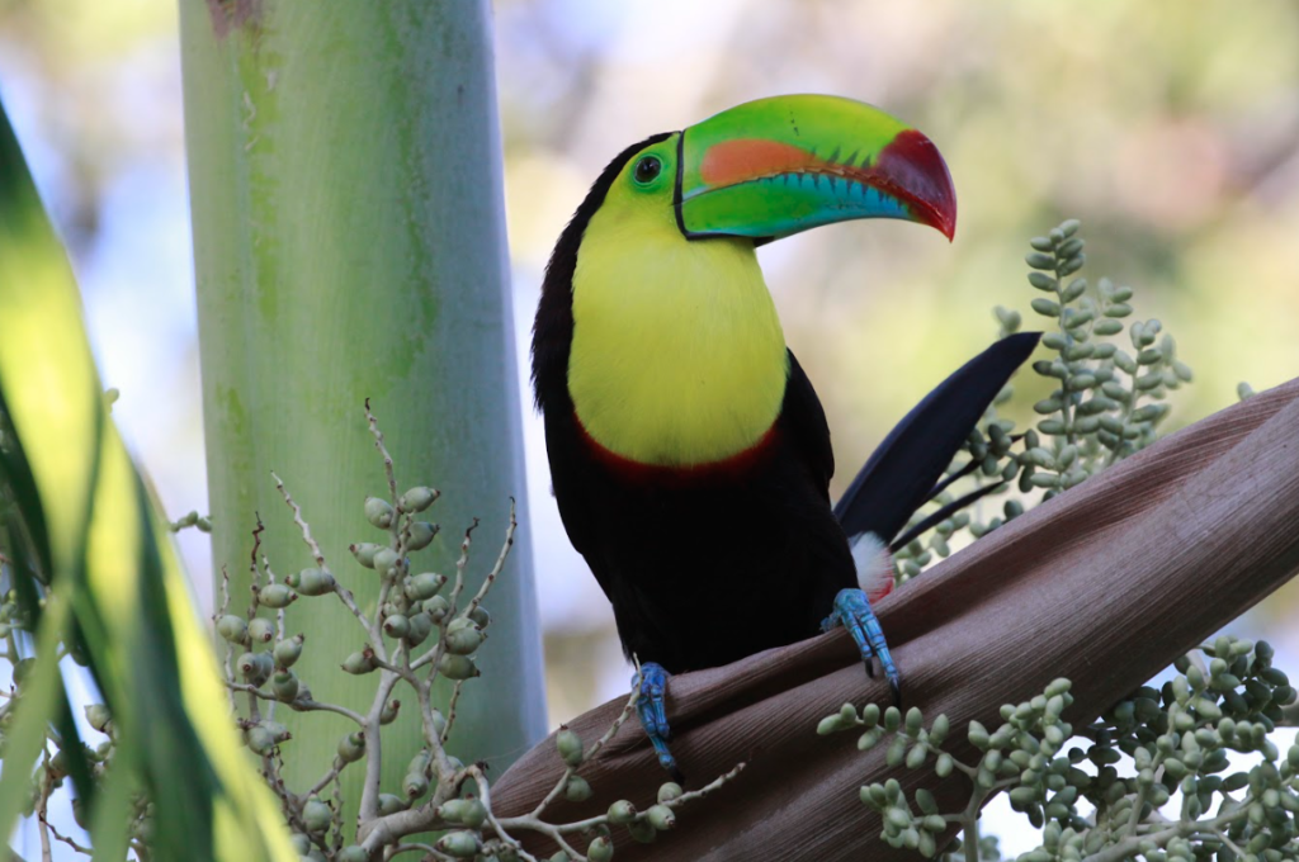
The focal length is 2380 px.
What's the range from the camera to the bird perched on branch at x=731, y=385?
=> 108.7 cm
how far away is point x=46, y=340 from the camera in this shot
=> 60.3 cm
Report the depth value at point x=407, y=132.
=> 99.9 cm
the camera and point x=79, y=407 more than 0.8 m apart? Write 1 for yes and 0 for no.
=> 0
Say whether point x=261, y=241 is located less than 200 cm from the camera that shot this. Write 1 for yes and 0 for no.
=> 1
